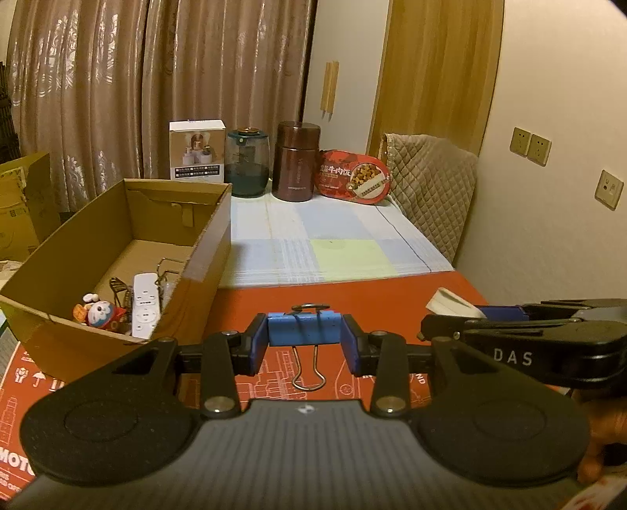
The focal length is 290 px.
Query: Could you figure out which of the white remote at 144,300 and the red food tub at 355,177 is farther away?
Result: the red food tub
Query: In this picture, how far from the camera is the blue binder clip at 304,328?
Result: 14.0 centimeters
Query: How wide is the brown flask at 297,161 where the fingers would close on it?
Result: 10.4 centimeters
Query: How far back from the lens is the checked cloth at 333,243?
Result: 59.0 centimeters
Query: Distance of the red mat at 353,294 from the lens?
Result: 46.5 centimeters
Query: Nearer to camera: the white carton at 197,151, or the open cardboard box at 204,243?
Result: the open cardboard box
